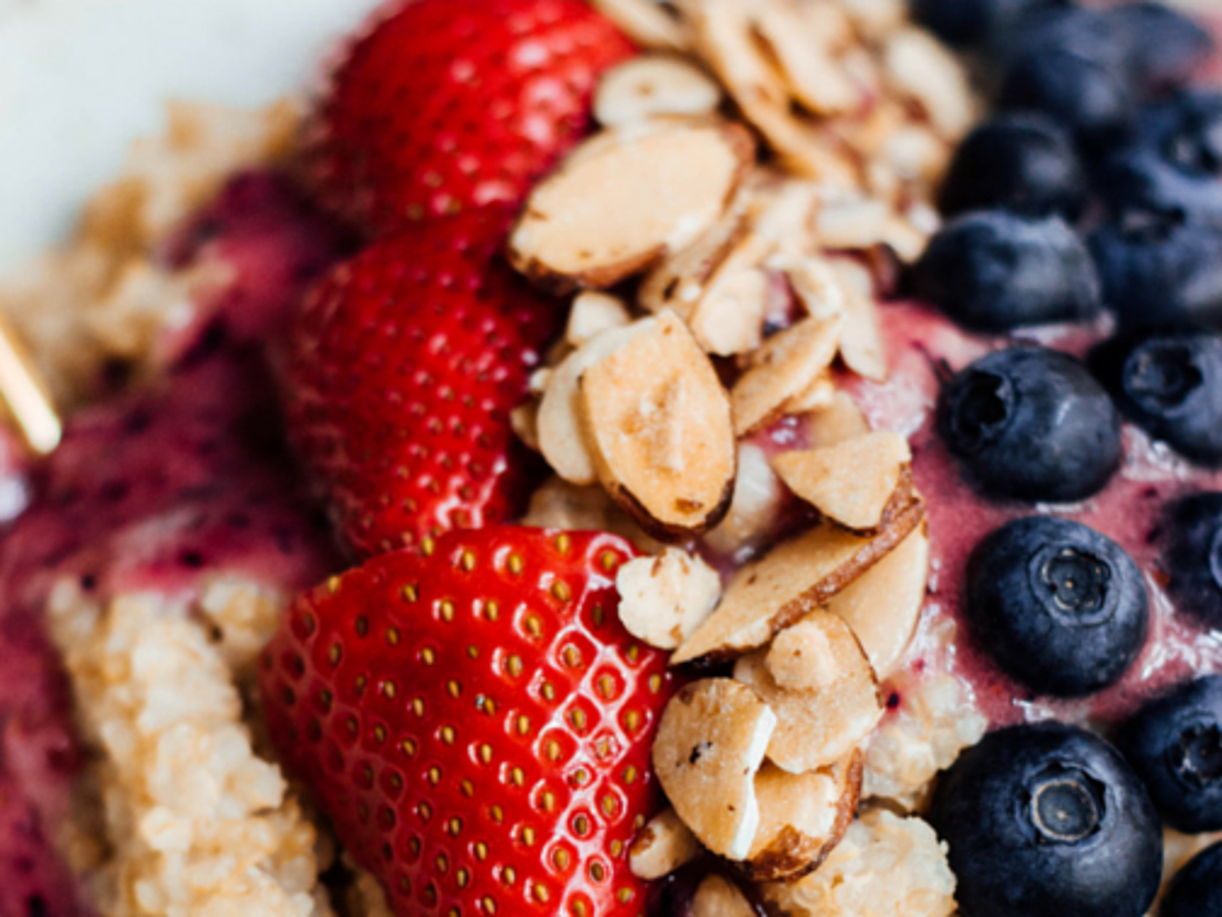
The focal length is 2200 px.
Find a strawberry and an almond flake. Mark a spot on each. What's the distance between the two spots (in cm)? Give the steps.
Strawberry: at (483, 755), depth ≈ 14.0 cm
Almond flake: at (629, 200), depth ≈ 15.9 cm
Difference across the image ≈ 4.0 cm
Depth difference = 15.9 − 14.0 = 1.9 cm
Total distance = √(difference across the image² + depth difference²) = √(4.0² + 1.9²) = 4.4 cm
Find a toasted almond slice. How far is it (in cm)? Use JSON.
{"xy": [794, 585], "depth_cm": 14.0}
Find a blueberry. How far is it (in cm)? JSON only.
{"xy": [1048, 840], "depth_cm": 13.6}
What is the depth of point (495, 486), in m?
0.155
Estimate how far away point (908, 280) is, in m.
0.165
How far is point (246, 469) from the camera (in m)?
0.175
